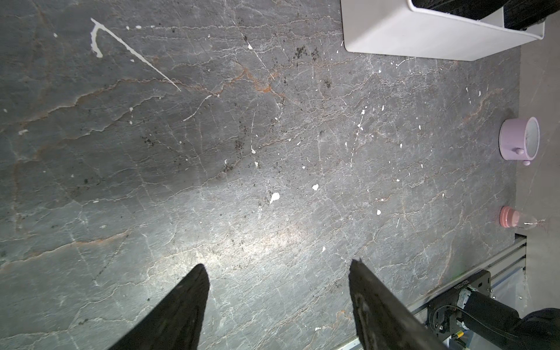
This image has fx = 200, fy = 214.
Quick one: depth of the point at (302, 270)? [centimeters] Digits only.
22.3
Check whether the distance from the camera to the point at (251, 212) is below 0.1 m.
No.
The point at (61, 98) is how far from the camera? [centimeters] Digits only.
13.7
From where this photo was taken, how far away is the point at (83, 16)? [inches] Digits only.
5.5
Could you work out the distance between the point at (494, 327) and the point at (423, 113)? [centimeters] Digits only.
33.8
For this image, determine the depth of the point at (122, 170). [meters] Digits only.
0.153
